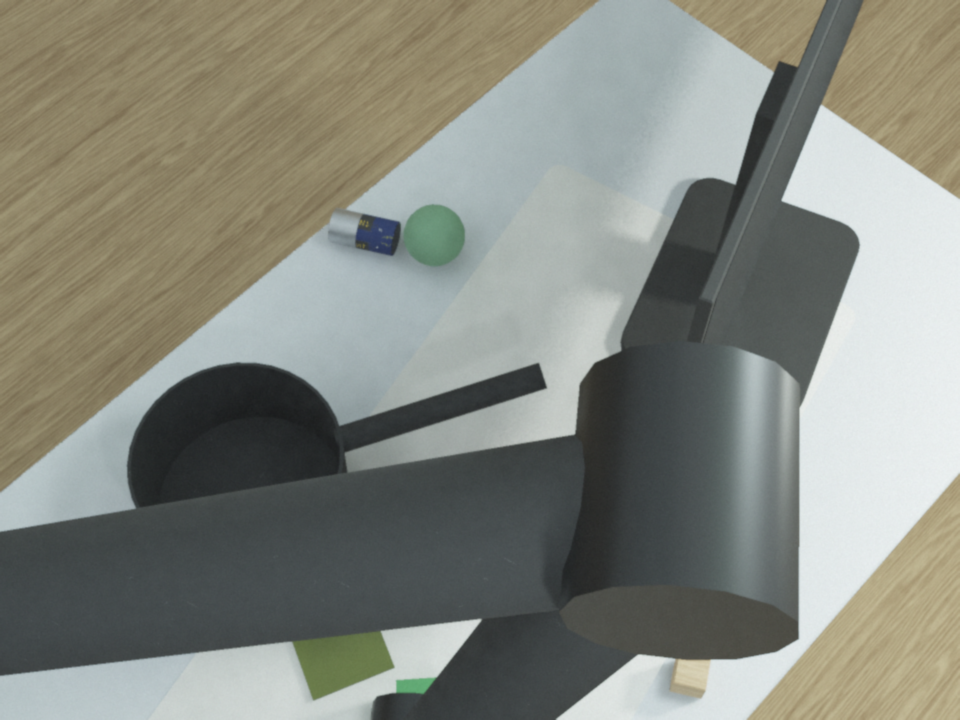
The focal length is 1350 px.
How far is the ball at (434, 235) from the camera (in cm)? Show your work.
Actual size ≈ 5.5 cm
Endpoints: (434, 204), (434, 265)
Apparent size = 265 − 204 = 61 px
Distance = focal length × actual size ÷ apparent size = 1350 × 5.5 ÷ 61 = 121.7 cm
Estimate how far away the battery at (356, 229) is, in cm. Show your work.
Actual size ≈ 6.6 cm
Endpoints: (329, 224), (398, 239)
Apparent size = √((398 − 329)² + (239 − 224)²) = 71 px
Distance = focal length × actual size ÷ apparent size = 1350 × 6.6 ÷ 71 = 125.5 cm
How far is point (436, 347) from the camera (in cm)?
121.1
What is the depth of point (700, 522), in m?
0.390
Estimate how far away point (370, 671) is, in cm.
107.0
